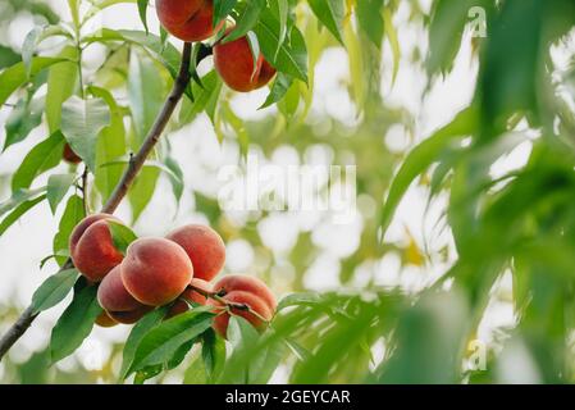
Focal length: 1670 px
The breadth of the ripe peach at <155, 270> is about 7 centimeters.
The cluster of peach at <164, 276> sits 154 centimeters from the camera.
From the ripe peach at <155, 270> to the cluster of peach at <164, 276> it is 2 centimeters.
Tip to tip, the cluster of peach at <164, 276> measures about 20 centimeters.
